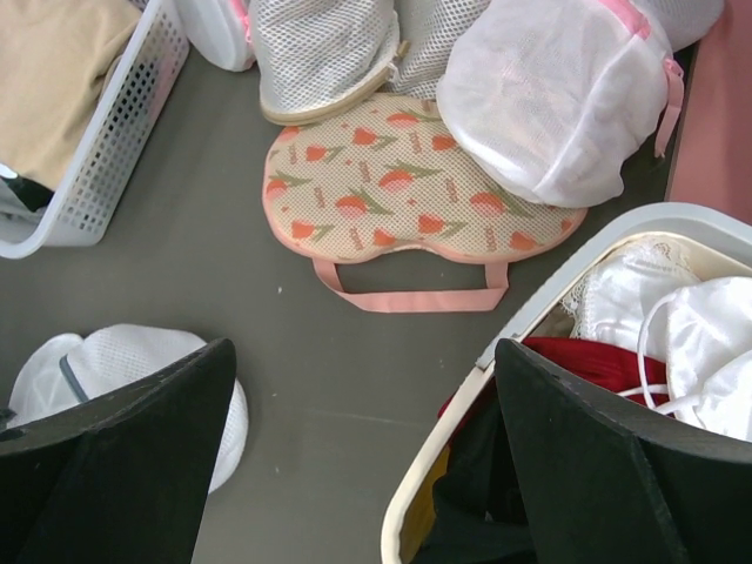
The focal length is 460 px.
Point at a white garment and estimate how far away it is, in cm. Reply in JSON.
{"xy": [609, 302], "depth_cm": 25.3}
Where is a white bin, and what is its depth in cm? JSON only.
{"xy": [717, 240], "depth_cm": 24.2}
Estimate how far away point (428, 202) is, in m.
0.41
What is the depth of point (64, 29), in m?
0.47
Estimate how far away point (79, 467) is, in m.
0.07
